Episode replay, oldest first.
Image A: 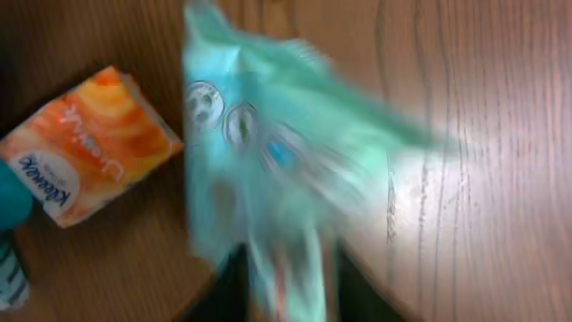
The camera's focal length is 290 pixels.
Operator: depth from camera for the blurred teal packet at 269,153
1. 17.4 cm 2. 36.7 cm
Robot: 1
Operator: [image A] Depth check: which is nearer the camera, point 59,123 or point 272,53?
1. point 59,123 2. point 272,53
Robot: 1
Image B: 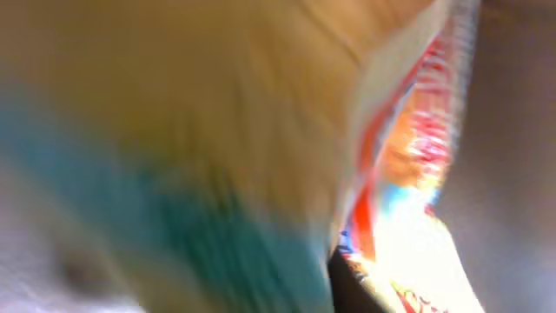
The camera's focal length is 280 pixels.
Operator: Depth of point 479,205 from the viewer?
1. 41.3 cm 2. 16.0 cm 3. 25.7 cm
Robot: 2
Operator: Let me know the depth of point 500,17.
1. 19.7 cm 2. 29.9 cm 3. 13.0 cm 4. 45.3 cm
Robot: 3
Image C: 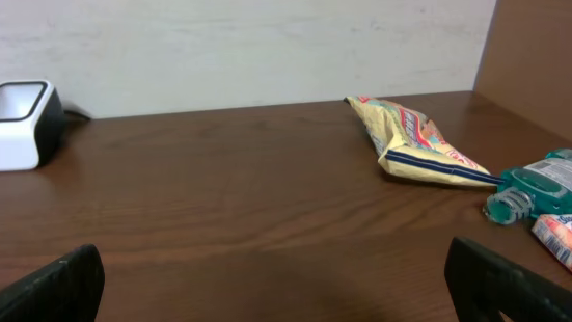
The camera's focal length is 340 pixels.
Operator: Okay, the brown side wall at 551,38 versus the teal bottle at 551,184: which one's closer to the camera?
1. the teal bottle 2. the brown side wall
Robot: 1
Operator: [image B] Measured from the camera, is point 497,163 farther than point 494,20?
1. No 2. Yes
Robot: 2
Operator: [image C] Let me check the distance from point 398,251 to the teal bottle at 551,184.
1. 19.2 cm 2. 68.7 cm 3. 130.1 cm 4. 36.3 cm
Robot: 1
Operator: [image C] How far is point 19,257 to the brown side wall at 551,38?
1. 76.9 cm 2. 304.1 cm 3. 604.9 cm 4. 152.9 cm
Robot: 1
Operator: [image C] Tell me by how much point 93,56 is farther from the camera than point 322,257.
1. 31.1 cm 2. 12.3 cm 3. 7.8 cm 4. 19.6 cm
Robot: 4
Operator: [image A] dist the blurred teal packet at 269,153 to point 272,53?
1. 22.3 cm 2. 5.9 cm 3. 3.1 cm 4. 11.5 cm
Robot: 2
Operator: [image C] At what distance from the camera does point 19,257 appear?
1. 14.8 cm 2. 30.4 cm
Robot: 2
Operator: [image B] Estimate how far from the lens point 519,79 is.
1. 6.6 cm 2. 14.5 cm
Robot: 2
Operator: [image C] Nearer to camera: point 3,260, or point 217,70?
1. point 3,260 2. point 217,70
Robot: 1
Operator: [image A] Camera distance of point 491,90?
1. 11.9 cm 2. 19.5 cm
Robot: 2
